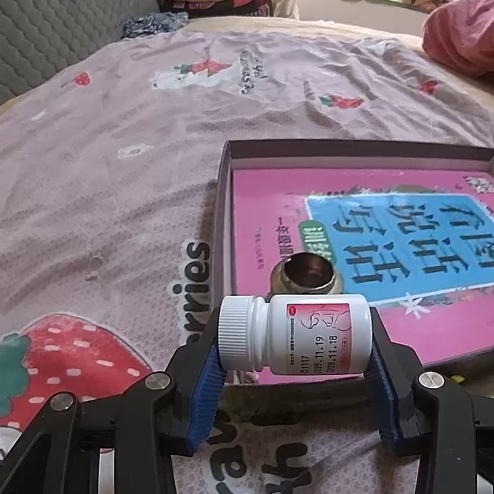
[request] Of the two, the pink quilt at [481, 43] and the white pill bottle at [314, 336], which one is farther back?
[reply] the pink quilt
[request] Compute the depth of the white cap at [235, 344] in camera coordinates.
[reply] approximately 9.4 cm
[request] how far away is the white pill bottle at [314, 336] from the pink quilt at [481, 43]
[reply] approximately 97.3 cm
